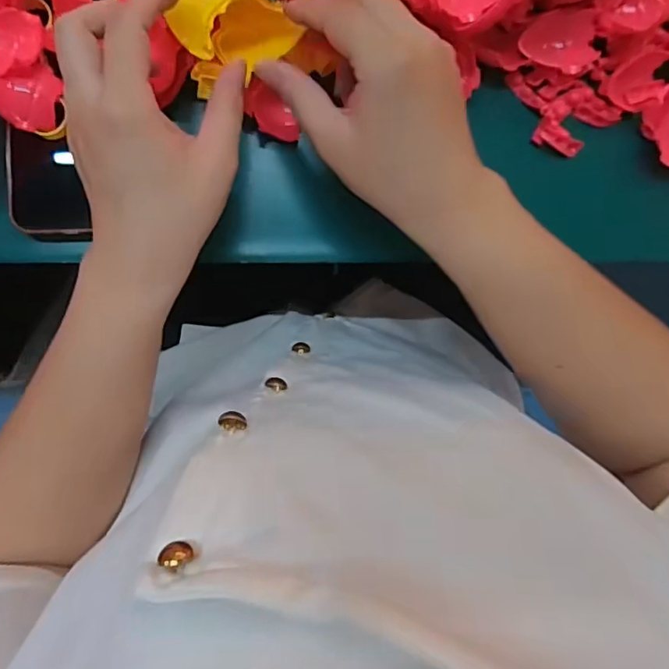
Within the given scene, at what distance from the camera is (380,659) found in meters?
0.166

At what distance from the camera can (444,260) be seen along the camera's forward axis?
28.5 cm

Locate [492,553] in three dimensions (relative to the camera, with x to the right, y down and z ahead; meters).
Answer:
(0.052, 0.071, 0.200)

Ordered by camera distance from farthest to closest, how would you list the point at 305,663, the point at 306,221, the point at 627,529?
the point at 306,221 → the point at 627,529 → the point at 305,663

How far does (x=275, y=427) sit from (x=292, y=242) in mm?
177

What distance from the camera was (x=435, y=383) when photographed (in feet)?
1.094

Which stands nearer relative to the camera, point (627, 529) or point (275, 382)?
point (627, 529)

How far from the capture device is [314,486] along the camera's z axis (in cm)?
22.4

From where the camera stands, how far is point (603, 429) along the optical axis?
0.317 meters

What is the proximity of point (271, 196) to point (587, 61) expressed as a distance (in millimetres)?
224

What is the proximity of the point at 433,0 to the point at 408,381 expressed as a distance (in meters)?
0.217

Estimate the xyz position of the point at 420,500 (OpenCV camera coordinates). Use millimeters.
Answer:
(31, 59, 218)

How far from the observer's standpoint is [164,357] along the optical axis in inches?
17.27

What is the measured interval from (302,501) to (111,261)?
0.142 m

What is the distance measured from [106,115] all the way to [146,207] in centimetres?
4.5

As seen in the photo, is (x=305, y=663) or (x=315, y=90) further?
(x=315, y=90)

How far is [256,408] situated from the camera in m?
0.296

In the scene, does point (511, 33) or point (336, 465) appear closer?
point (336, 465)

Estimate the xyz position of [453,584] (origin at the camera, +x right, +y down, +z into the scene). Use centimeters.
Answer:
(3.6, 7.6, 18.7)

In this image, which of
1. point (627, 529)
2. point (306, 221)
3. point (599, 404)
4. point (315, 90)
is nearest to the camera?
point (627, 529)

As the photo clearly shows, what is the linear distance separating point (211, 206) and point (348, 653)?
0.192m

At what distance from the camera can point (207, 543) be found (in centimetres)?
20.4

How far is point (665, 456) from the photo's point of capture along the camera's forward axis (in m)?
0.313
